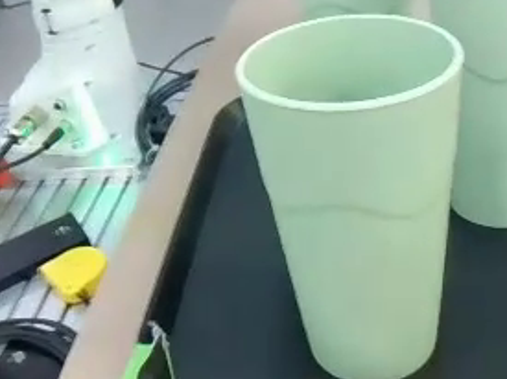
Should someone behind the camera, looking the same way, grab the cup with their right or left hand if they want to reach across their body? left
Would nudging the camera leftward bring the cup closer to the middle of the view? no
